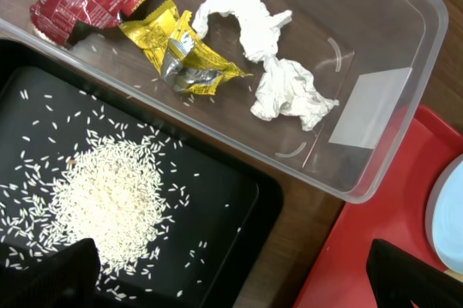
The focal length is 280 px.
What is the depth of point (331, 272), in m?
0.335
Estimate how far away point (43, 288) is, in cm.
6.9
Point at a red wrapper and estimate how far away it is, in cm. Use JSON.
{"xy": [57, 14], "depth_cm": 21.2}
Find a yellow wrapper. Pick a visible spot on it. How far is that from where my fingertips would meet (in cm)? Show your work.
Where the fingertips would meet: pixel (232, 253), depth ≈ 9.5 cm
Yellow wrapper: pixel (194, 68), depth ≈ 24.9 cm
Forward = object depth − fingertip depth = 24.9 − 9.5 = 15.4 cm
Right of the fingertips ≈ -3.6 cm
Down from the fingertips ≈ -11.1 cm
Total distance = √(forward² + right² + down²) = √(15.4² + (-3.6)² + (-11.1)²) = 19.3 cm
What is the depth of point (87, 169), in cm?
24.9
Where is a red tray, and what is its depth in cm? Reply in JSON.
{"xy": [386, 218], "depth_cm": 35.2}
